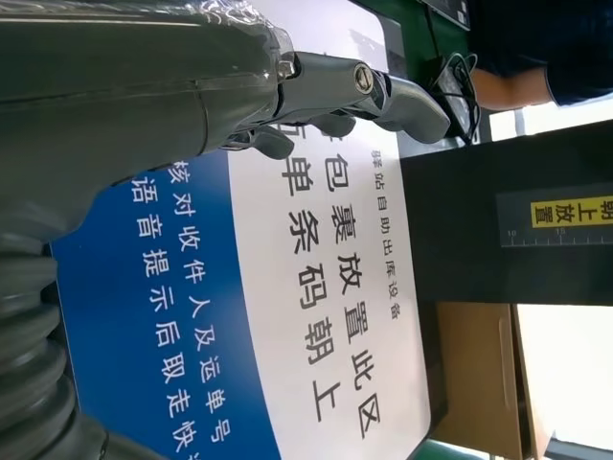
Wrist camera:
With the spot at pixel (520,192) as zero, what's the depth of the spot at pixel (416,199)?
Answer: It's 65 mm deeper.
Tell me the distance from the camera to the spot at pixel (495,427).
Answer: Depth: 425 mm.
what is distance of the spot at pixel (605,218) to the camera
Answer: The spot at pixel (605,218) sits about 297 mm away.
